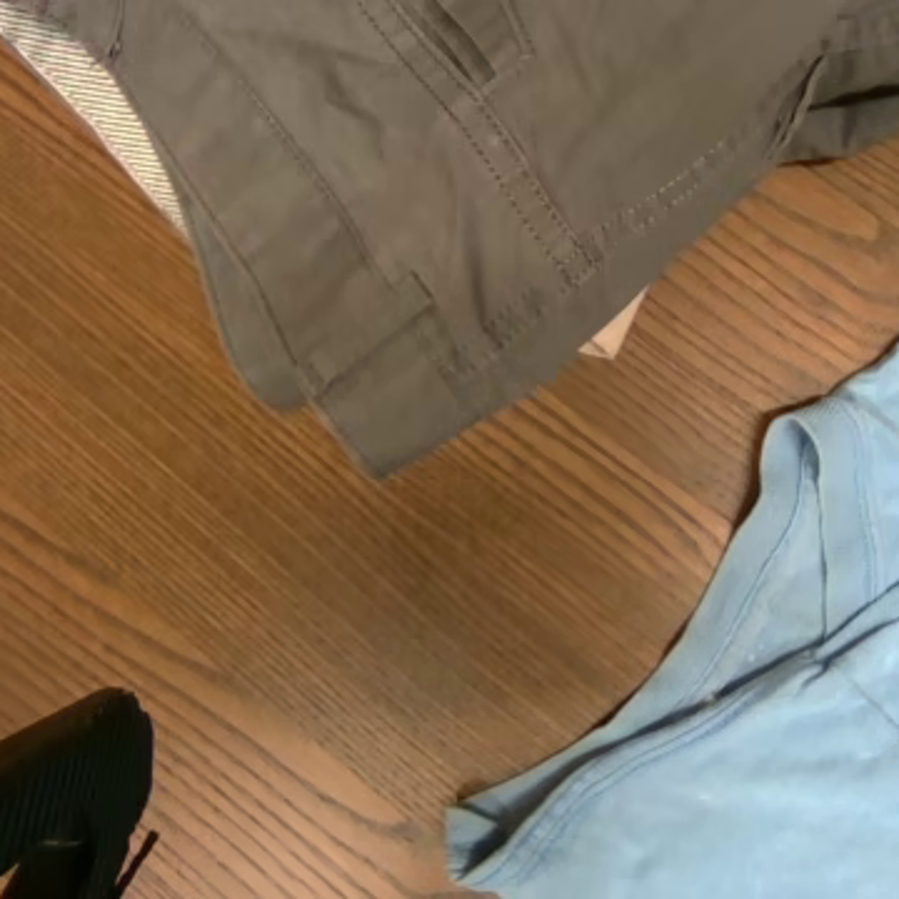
[request] How much must you move, and which ways, to put your fingers on the grey garment at x=455, y=161?
(A) left 2.4 cm, then up 4.4 cm, then forward 18.2 cm
(B) right 2.4 cm, then down 4.4 cm, then forward 18.2 cm
(C) left 2.4 cm, then down 4.4 cm, then forward 18.2 cm
(D) right 2.4 cm, then up 4.4 cm, then forward 18.2 cm
[reply] (A)
